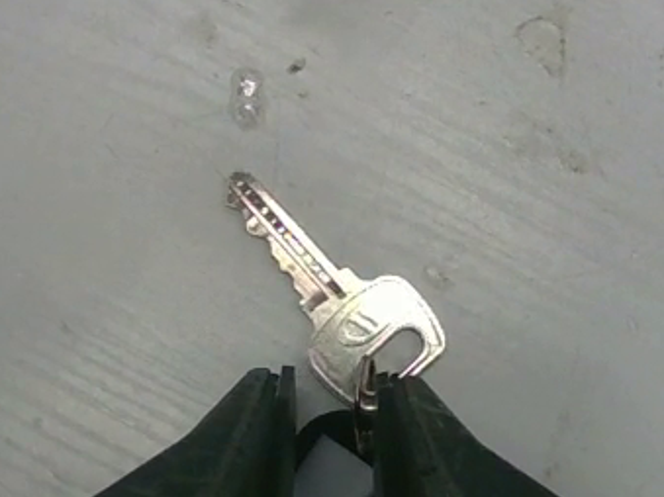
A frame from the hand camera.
Input: What's the range from the camera to the spot at pixel x=16, y=89? No need to be exact.
Output: 0.17 m
Input: Could you tell me how far apart the spot at pixel x=294, y=312 and the spot at pixel x=361, y=413 really are? No need to be exact.
Output: 0.02 m
Input: The spot at pixel x=288, y=182 from the spot at pixel x=414, y=327, distance? No need to be exact.
Output: 0.04 m
Input: Give the depth of the spot at pixel x=294, y=312 relative to the camera. No need to be exact.
Output: 0.16 m
Input: Looking at this photo, what's the depth of the spot at pixel x=414, y=327? No need to be exact.
Output: 0.16 m
Input: Give me the depth of the spot at pixel x=126, y=282. No need to be exact.
Output: 0.17 m
